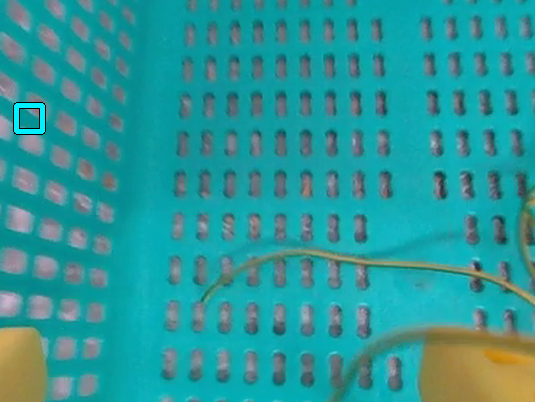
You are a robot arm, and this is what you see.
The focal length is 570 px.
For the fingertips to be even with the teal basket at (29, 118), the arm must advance 2.8 inches.
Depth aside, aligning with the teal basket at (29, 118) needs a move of 2.1 inches to the left and 0.5 inches up.
